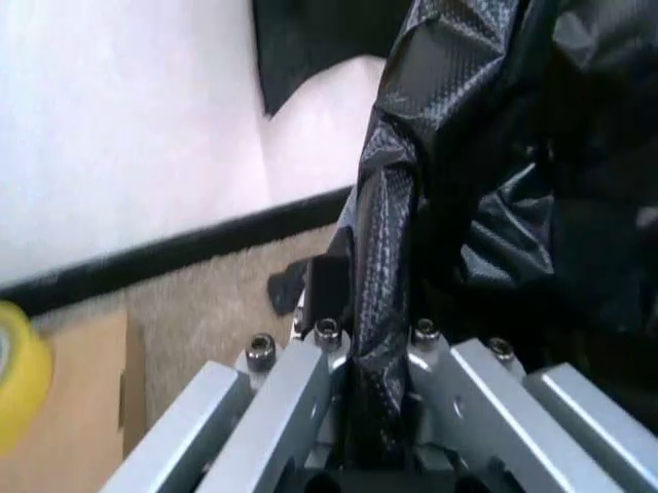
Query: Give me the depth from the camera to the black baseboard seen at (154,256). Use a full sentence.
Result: The z-distance from the camera to the black baseboard seen at (154,256) is 489 millimeters.
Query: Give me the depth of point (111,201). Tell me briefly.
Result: The z-distance from the camera to point (111,201) is 416 millimeters.
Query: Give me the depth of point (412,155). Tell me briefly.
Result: The z-distance from the camera to point (412,155) is 98 millimeters.
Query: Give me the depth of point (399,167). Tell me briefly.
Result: The z-distance from the camera to point (399,167) is 98 millimeters.
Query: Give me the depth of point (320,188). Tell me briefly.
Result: The z-distance from the camera to point (320,188) is 534 millimeters.
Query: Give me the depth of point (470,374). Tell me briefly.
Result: The z-distance from the camera to point (470,374) is 74 millimeters.
